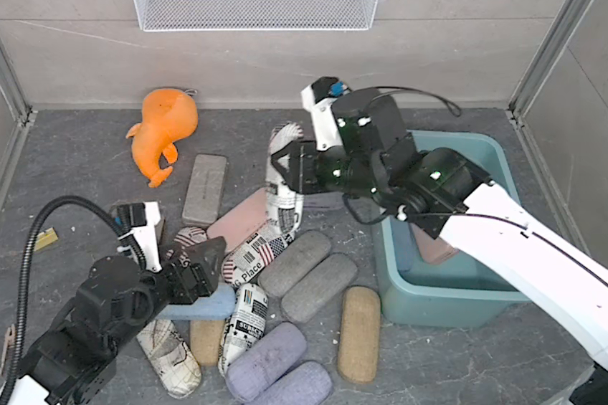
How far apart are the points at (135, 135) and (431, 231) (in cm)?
74.4
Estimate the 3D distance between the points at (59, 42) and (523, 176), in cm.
103.3
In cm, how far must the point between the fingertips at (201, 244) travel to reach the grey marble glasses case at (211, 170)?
33.1
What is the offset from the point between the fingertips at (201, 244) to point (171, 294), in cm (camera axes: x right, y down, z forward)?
-3.0, 4.9, -9.2
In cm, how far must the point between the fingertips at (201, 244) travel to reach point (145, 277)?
12.1
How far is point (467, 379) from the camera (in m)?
0.845
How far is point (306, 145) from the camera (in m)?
0.646
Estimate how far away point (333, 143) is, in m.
0.671
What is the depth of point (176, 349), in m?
0.841
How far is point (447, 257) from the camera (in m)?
0.953
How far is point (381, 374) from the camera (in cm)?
84.5
